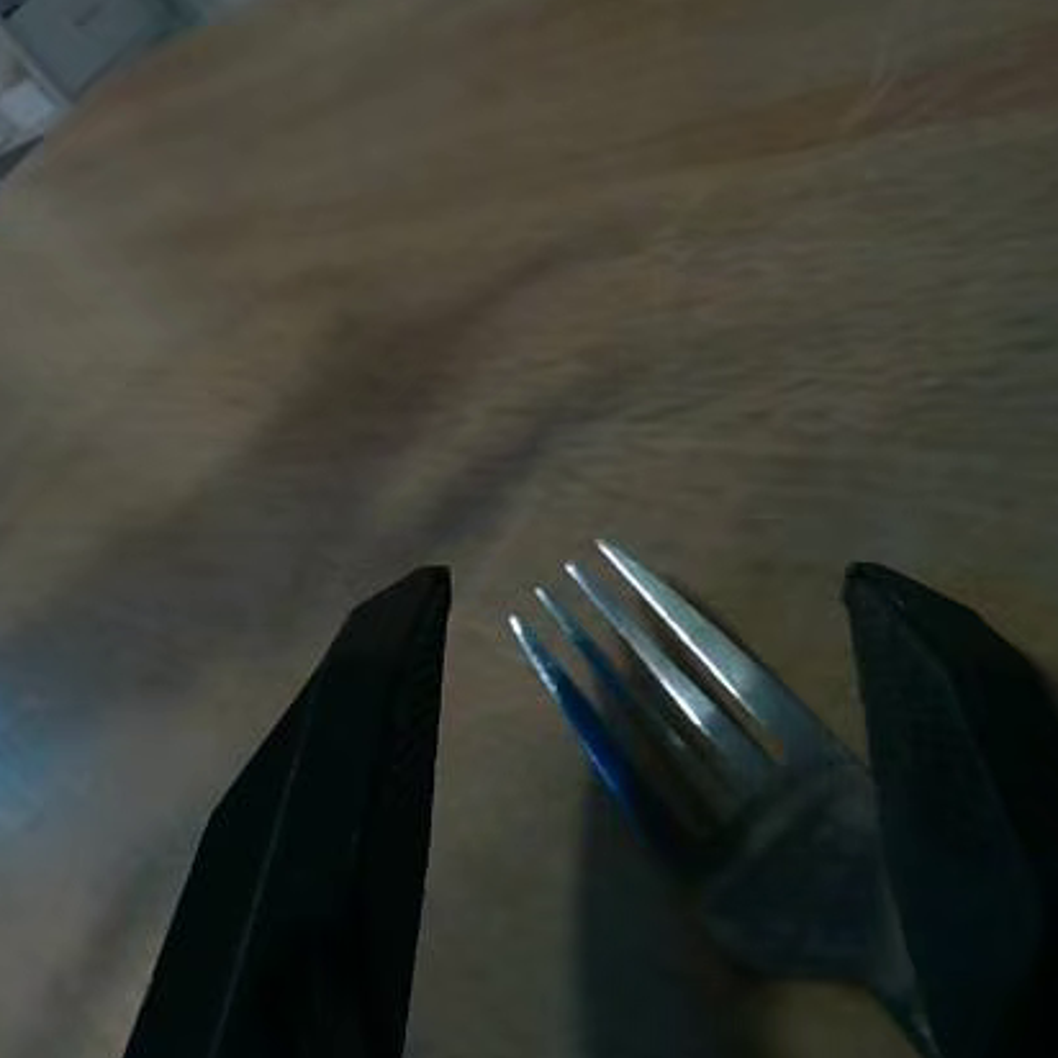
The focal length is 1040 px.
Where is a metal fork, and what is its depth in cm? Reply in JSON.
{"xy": [728, 774], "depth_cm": 11.3}
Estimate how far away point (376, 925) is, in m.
0.072
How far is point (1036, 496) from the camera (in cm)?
11.7
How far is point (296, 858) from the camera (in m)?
0.069
